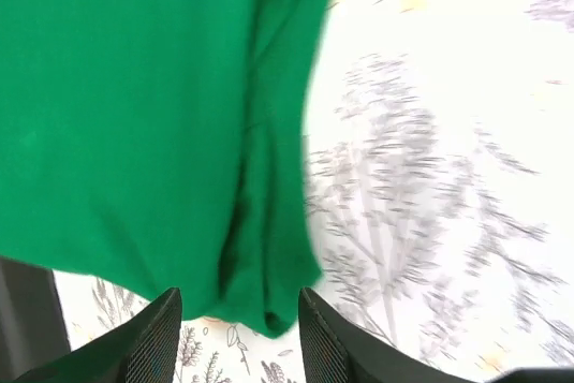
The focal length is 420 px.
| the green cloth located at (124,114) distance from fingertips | 4.1 in |
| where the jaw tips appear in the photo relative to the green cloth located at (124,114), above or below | below |
